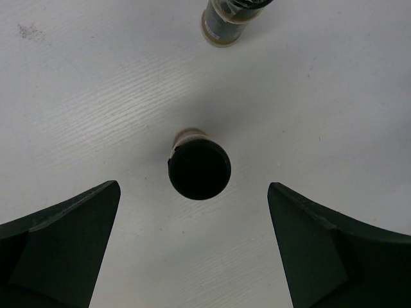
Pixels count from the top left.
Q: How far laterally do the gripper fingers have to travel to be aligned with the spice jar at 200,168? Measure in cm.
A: Estimate: 0.4 cm right.
